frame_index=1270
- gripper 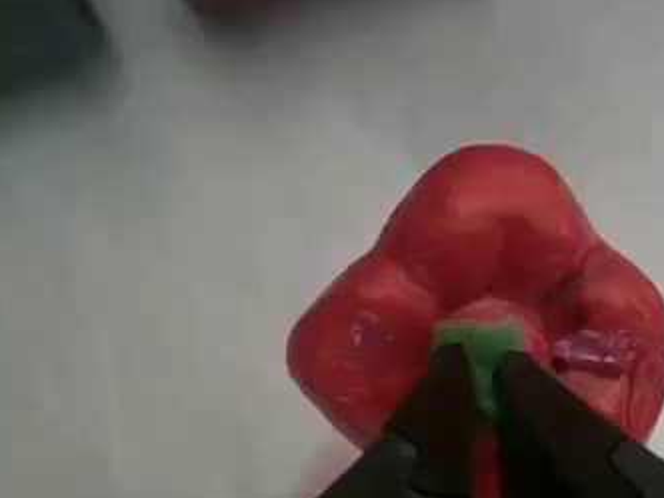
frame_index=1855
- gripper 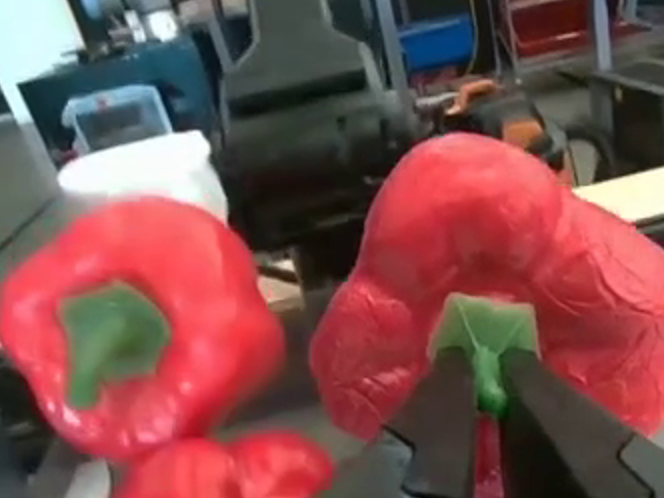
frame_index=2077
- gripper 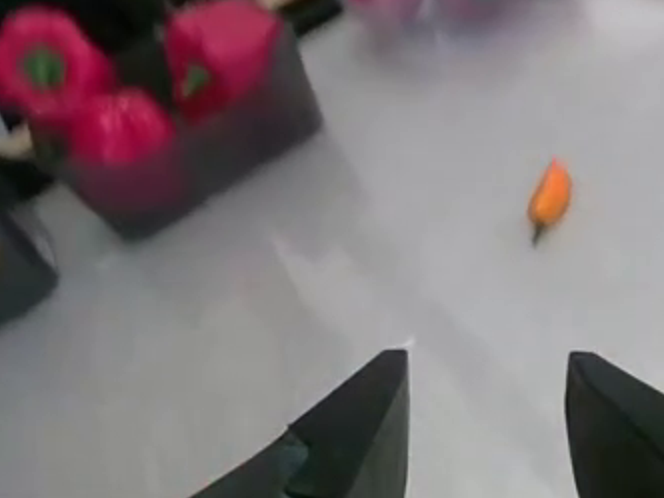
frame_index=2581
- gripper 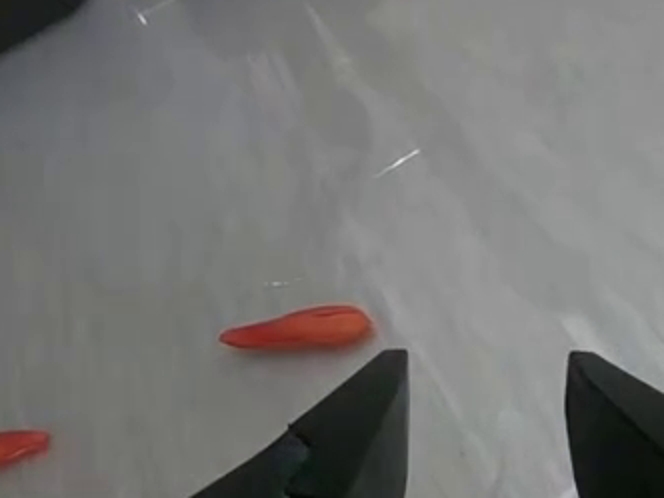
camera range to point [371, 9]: 35.0 cm.
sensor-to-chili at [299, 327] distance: 25.1 cm.
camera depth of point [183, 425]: 26.0 cm.
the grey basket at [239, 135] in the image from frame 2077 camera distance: 48.2 cm.
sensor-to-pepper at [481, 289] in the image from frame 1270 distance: 11.5 cm.
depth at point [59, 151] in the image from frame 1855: 235.2 cm.
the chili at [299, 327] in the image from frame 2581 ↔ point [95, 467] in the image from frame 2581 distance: 9.7 cm.
